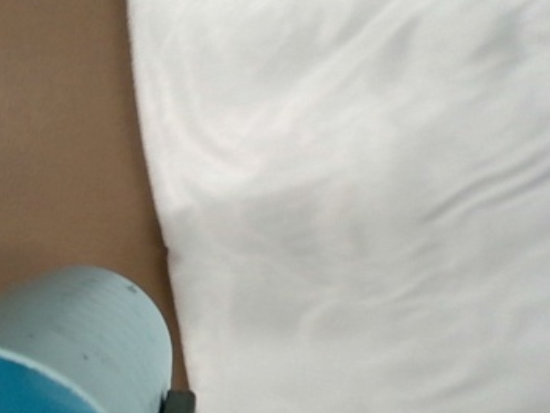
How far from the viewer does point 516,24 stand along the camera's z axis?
27.9 cm

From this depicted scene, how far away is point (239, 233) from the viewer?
10.99 inches

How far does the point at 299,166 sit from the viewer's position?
27.7cm

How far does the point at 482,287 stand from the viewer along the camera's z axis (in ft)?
0.99

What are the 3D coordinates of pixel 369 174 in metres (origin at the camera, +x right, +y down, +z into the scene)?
(0.041, -0.014, 0.283)

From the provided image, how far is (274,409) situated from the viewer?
298 mm

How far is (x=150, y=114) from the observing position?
0.26 metres

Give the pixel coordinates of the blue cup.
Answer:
(27, 364)

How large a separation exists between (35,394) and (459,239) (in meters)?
0.20

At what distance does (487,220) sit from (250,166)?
11.2 cm

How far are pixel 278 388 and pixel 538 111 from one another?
0.17 metres

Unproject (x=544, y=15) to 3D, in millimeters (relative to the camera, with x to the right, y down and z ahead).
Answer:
(114, -82, 279)

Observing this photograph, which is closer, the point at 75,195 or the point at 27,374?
the point at 27,374

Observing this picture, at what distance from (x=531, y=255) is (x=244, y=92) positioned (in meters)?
0.15

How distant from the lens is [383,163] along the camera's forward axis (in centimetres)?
28.2

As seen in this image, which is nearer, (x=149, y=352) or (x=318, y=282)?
(x=149, y=352)

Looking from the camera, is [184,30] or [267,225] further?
[267,225]

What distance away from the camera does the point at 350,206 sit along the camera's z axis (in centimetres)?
28.4
